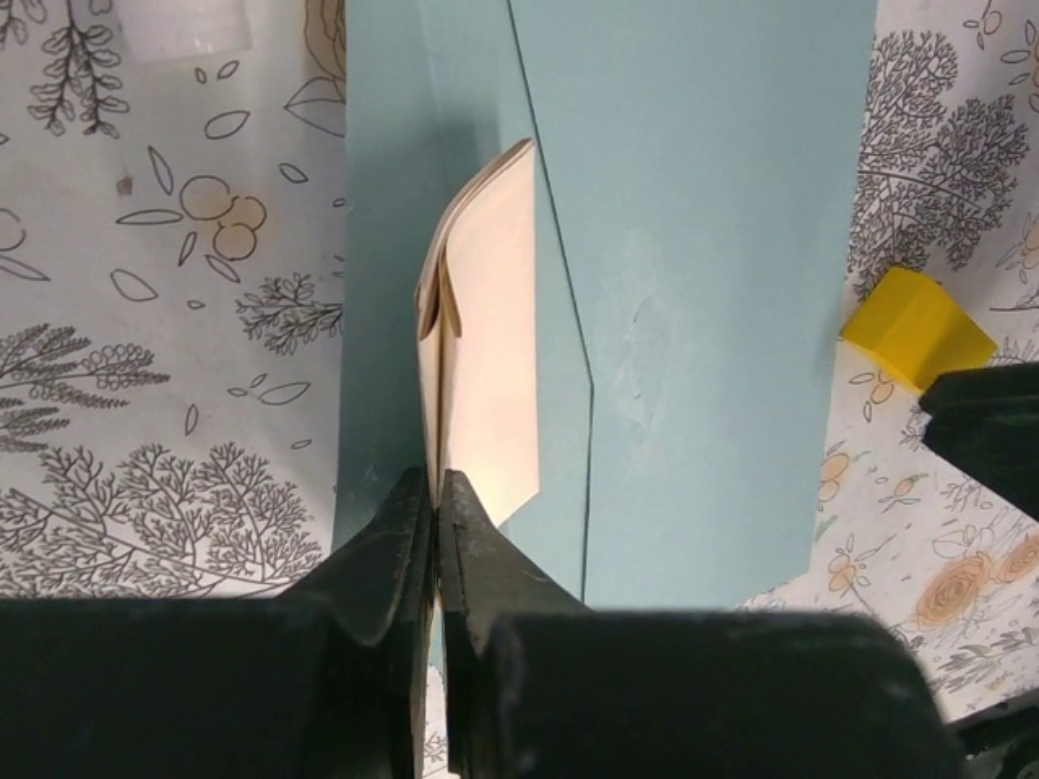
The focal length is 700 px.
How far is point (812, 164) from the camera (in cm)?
17.7
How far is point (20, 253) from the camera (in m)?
0.128
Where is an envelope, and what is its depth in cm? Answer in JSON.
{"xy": [478, 283], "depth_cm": 13.5}
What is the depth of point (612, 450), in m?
0.198
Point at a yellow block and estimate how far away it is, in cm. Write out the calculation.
Location: (913, 331)
Endpoints: (890, 376), (951, 299)
Size in pixels = √((951 − 890)² + (376 − 299)²) = 98 px
Physical size ≈ 2.8 cm
Distance = focal length × physical size ÷ size in pixels = 700 × 2.8 ÷ 98 = 20.0 cm
